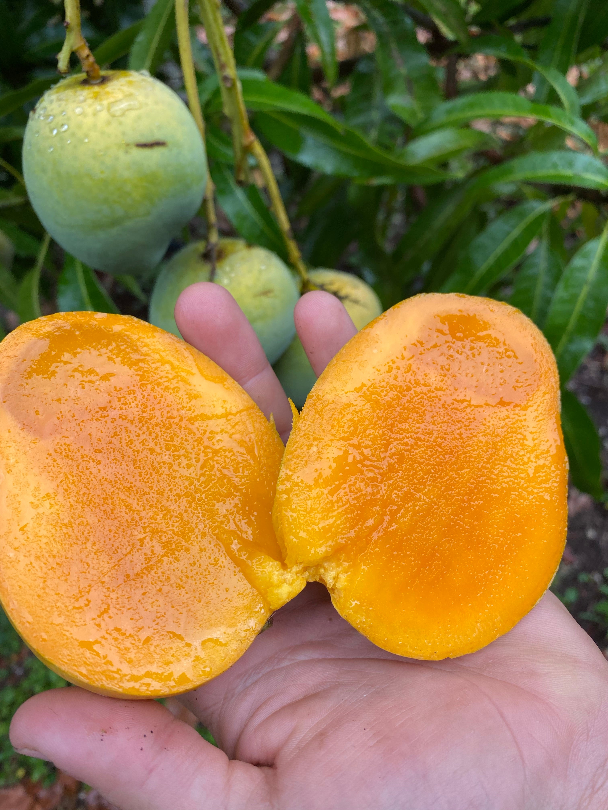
[request] What's the depth of the green unripe mango seen at <114, 168> in this frame in cm? Round it. Return JSON.
[reply] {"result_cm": 35}
[request] Find the depth of the point at <63, 203>. Give it in cm. Round it. Return JSON.
[reply] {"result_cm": 36}
[request] What's the straight distance from the point at <274, 656> over to the green unripe mango seen at <114, 168> in cm? Round it. Return JSON.
[reply] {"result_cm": 25}
[request] depth from camera for the point at <274, 656>
Give it in cm. Round it. Return JSON.
[reply] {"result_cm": 39}
